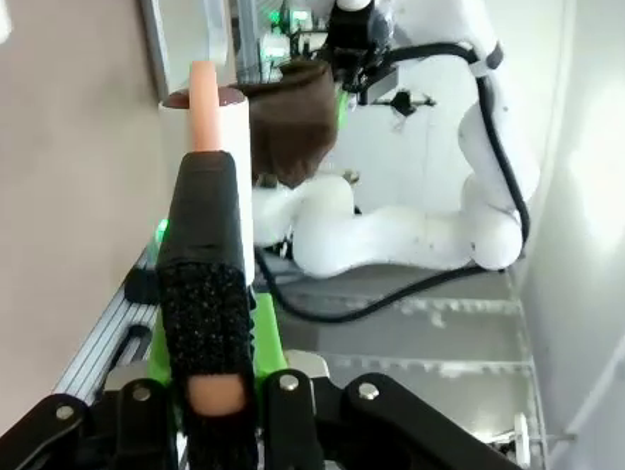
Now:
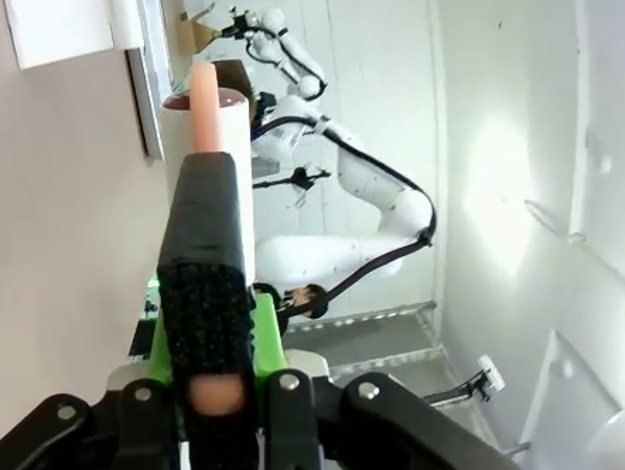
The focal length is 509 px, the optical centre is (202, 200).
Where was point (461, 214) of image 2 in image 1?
[565, 171]
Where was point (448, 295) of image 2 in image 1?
[538, 252]
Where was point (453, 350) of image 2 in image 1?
[530, 310]
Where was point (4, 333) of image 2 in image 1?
out of view
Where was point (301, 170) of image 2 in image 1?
[405, 95]
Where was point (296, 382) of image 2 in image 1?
on the gripper
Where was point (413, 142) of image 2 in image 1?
[532, 81]
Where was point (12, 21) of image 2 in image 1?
out of view
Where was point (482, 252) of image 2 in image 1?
[580, 220]
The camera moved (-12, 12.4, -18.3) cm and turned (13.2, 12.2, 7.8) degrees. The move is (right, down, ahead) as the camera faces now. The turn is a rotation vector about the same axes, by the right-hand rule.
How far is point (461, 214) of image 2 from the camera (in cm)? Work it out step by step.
Match in image 1: (565, 171)
Lens distortion: too large to triangulate
Depth ≈ 353.8 cm
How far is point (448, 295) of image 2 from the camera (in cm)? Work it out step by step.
Match in image 1: (538, 252)
Lens distortion: too large to triangulate
Depth ≈ 384.1 cm
